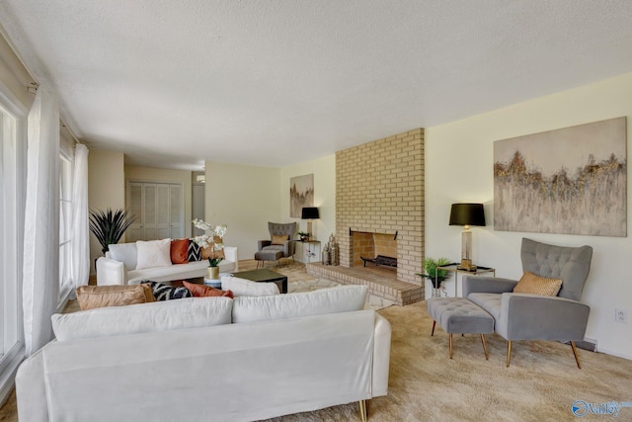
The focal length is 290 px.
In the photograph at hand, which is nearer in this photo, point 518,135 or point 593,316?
point 593,316

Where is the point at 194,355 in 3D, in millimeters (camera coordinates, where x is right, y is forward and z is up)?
(-614, 1463, -725)

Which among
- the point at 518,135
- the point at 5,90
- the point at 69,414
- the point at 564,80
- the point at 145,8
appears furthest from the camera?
the point at 518,135

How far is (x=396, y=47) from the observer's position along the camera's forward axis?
2.04m

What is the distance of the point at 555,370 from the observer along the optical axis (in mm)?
2295

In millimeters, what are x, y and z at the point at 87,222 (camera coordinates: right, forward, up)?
(-3486, 4434, -181)

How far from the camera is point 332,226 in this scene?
595cm

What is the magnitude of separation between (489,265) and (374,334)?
2.39 m

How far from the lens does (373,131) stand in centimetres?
428

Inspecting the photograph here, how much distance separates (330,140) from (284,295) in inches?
138

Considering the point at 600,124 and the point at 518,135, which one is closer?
the point at 600,124

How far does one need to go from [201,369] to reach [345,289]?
915mm

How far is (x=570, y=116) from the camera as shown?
2766mm

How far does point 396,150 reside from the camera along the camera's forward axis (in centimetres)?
445

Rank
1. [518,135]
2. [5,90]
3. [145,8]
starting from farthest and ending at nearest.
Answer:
[518,135], [5,90], [145,8]

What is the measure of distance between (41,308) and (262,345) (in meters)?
1.95

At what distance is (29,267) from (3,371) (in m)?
0.73

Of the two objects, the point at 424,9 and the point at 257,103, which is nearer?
the point at 424,9

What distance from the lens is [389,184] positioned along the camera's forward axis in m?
4.57

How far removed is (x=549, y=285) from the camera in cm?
251

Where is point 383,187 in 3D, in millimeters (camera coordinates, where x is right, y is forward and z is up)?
(1088, 4676, 381)

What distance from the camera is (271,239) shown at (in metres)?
7.27

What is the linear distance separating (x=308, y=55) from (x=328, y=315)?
5.98ft
